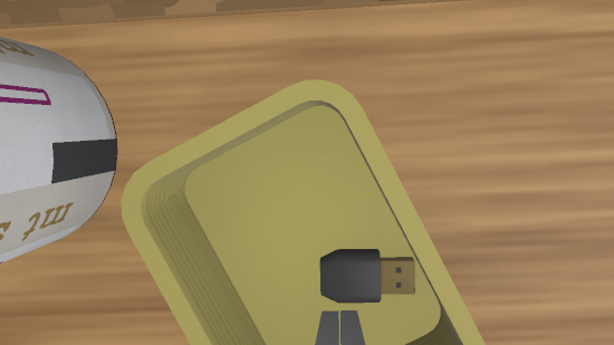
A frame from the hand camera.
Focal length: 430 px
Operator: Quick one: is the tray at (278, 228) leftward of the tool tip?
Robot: Yep.
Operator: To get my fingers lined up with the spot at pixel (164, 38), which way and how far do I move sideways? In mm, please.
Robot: Left 64 millimetres.
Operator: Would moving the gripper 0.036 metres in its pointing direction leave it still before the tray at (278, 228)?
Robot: Nope.
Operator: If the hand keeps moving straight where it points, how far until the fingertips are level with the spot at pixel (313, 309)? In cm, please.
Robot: 1.9 centimetres.
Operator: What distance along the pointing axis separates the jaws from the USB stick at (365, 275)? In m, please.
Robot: 0.011 metres.
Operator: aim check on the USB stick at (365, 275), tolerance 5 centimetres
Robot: Yep.
